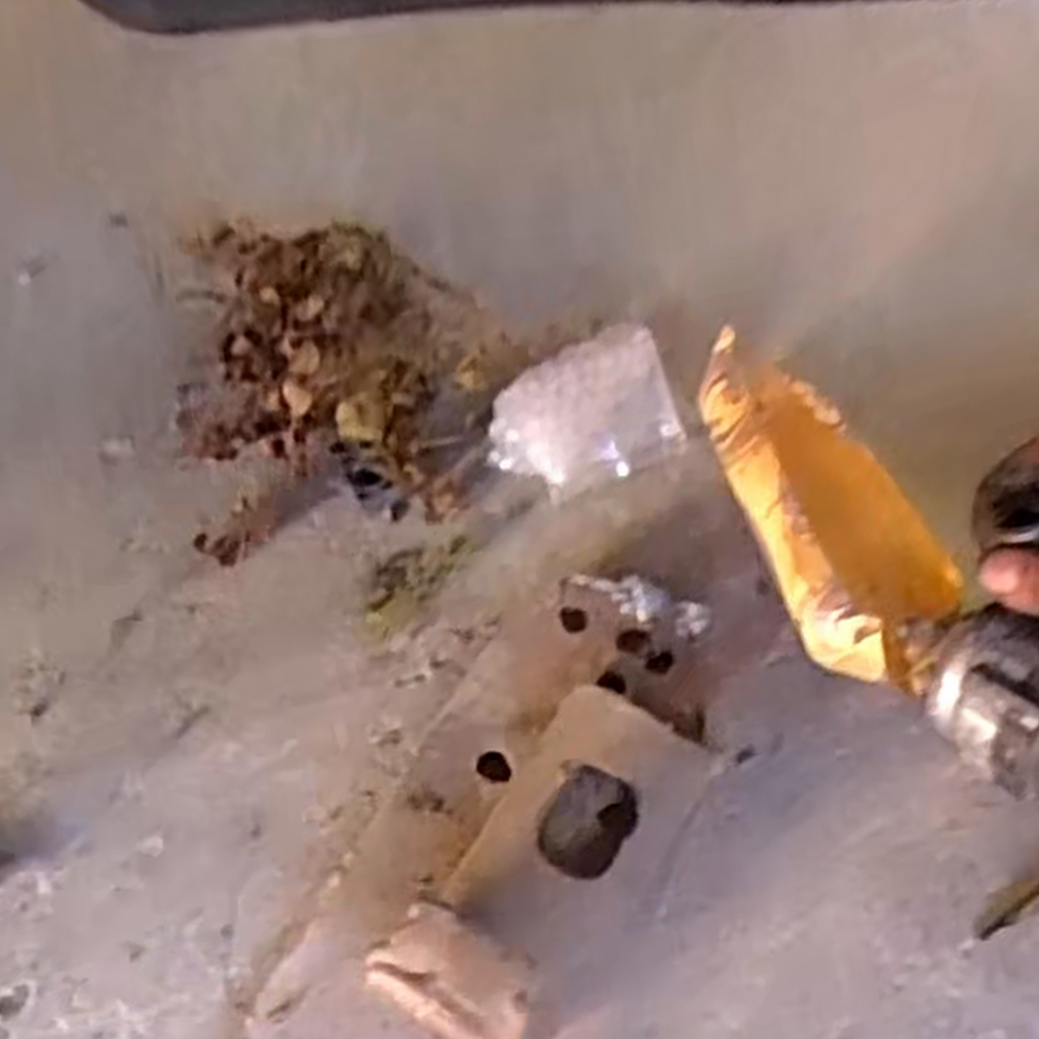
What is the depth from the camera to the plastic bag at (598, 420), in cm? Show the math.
Opposite edges: (487, 458), (668, 380)
Actual size across the view ~ 10.1 cm
Size in the image = sqrt((668 - 487)**2 + (458 - 380)**2) = 197 px
Focal length ~ 1230 px
Depth = focal length * actual size / size in the image = 1230 * 10.1 / 197 = 63.1 cm
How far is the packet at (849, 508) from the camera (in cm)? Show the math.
Opposite edges: (706, 367), (921, 663)
Actual size across the view ~ 17.3 cm
Size in the image = sqrt((921 - 706)**2 + (663 - 367)**2) = 366 px
Depth = focal length * actual size / size in the image = 1230 * 17.3 / 366 = 58.1 cm
